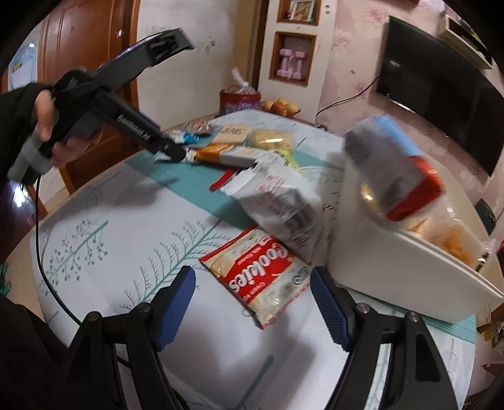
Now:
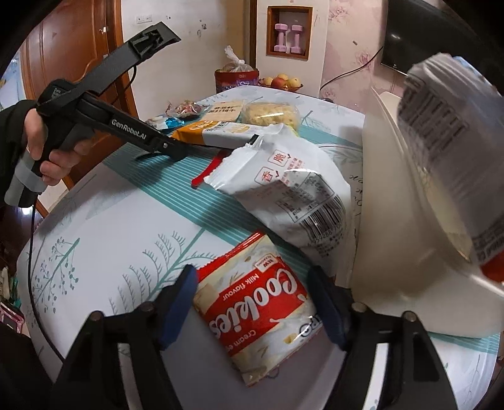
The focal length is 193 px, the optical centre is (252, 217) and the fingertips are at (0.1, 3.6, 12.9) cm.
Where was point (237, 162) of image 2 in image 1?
[243, 180]
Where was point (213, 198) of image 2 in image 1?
[225, 200]
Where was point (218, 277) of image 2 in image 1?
[232, 250]
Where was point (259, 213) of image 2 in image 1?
[256, 216]
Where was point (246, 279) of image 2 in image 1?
[252, 250]
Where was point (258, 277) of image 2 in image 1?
[260, 248]
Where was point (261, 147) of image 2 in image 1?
[259, 171]
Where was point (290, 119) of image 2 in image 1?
[287, 144]
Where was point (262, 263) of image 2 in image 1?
[262, 240]
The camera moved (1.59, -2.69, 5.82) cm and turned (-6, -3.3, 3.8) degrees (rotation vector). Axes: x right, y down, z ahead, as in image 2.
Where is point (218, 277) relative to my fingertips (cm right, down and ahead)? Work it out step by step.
Same point in image 1: (232, 250)
Lens distortion: small
Without the rotation = (232, 250) rotated by (6, 3.3, -3.8) degrees = (245, 230)
Parallax in y = 230 − 277 = -47 px
Pixels from centre = 230 − 217 = 13 px
Depth = (focal length × move down − pixels from centre × move ahead) ÷ parallax = (193 × (-2.69) − 13 × 5.82) ÷ (-47) = (-519.17 − 75.66) ÷ (-47) = -594.83 ÷ (-47) = 12.7 cm
Right of the camera ≈ -2.4 cm
Down from the camera ≈ 4.2 cm
From the fingertips = (right, down, depth) − fingertips = (-2.4, 4.2, 12.7) − (0.1, 3.6, 12.9) = (-2.5, 0.6, -0.2) cm
Is that point where the fingertips would close? maybe
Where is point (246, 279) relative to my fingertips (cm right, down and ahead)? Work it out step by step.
Same point in image 1: (252, 250)
Lens distortion: small
Without the rotation = (252, 250) rotated by (6, 3.3, -3.8) degrees = (265, 229)
Parallax in y = 229 − 279 = -50 px
Pixels from centre = 229 − 217 = 12 px
Depth = (focal length × move down − pixels from centre × move ahead) ÷ parallax = (193 × (-2.69) − 12 × 5.82) ÷ (-50) = (-519.17 − 69.84) ÷ (-50) = -589.01 ÷ (-50) = 11.8 cm
Right of the camera ≈ -0.4 cm
Down from the camera ≈ 4.0 cm
From the fingertips = (right, down, depth) − fingertips = (-0.4, 4.0, 11.8) − (0.1, 3.6, 12.9) = (-0.5, 0.4, -1.1) cm
Is that point where the fingertips would close? yes
